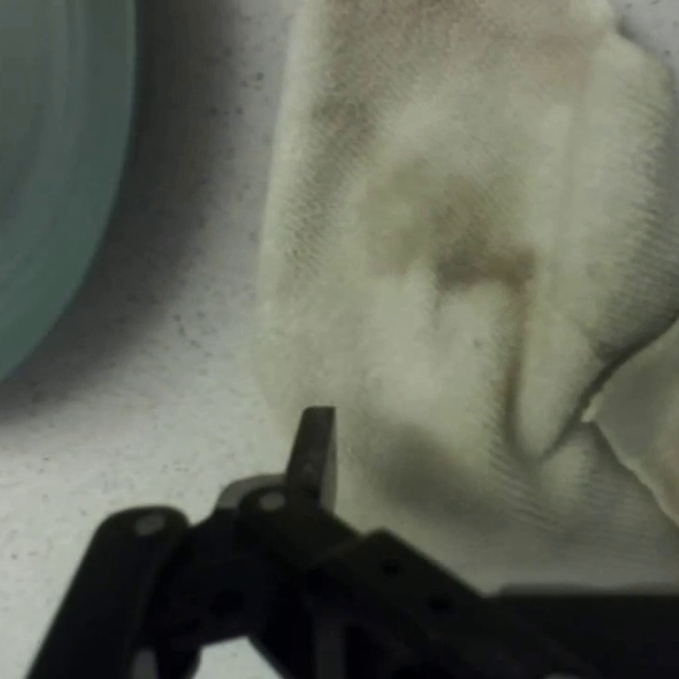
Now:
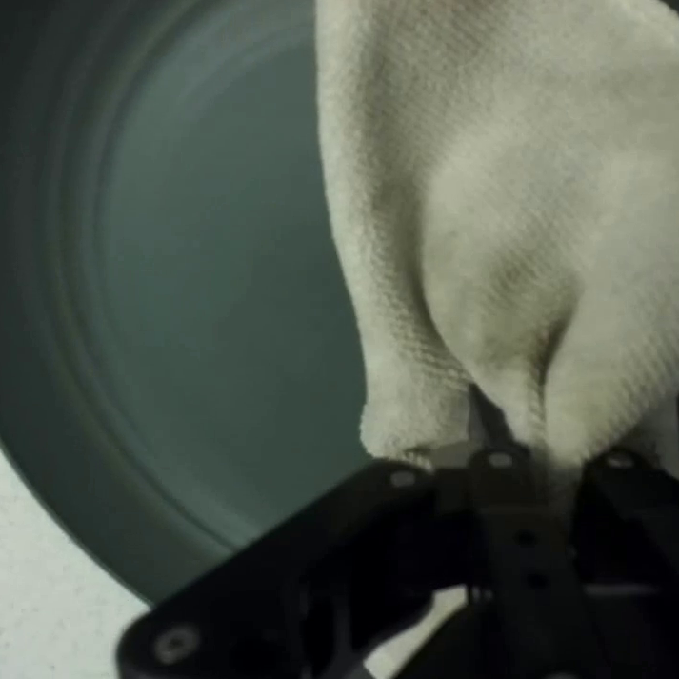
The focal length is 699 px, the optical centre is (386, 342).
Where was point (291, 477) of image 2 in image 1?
out of view
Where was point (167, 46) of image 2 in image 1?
out of view
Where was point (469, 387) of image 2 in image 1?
moved
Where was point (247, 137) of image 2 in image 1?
out of view
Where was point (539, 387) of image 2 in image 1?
moved
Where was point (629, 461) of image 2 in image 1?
on the gripper
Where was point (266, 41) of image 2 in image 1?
out of view
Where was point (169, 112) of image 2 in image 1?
out of view
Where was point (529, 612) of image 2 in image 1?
on the gripper
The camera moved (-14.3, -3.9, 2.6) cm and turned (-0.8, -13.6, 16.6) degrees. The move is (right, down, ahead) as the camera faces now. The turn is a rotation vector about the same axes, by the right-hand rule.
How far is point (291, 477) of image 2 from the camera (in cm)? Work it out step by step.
Same point in image 1: out of view, so can't triangulate
Depth by eye ~ 23.9 cm
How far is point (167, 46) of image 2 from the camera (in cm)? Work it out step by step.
Same point in image 1: out of view, so can't triangulate
Depth by eye ~ 19.1 cm
